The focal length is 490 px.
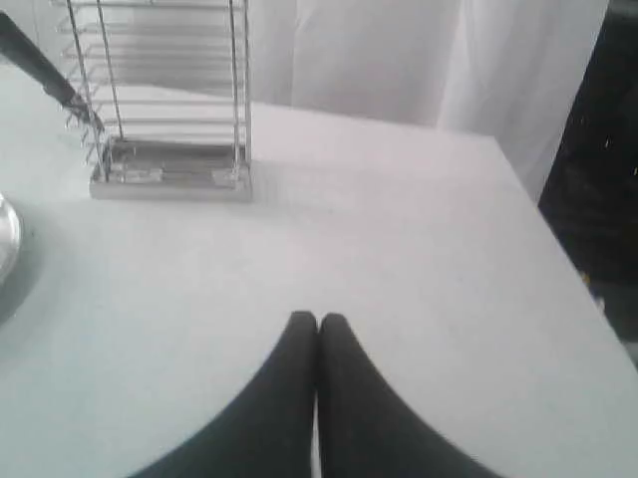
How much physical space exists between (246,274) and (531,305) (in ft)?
0.74

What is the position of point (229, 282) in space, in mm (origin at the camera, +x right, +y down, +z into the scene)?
(-69, 49, 382)

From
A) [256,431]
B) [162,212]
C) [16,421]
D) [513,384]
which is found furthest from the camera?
[162,212]

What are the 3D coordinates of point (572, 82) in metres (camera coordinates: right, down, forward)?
(0.351, -0.189, 0.683)

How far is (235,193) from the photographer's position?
0.49 metres

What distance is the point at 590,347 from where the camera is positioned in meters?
0.35

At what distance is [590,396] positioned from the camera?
31.8 cm

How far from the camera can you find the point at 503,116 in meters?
0.72

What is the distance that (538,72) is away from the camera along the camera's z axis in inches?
26.83

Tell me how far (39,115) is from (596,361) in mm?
637

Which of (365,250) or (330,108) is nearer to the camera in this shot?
(365,250)

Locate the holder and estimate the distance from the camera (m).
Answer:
(163,99), 0.687 m

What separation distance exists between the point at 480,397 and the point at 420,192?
254 millimetres

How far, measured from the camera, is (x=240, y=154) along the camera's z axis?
553 mm

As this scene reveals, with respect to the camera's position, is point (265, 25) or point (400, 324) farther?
point (265, 25)

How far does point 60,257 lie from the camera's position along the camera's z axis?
39.2 centimetres

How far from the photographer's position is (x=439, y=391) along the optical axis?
312mm

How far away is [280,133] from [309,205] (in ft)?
0.56
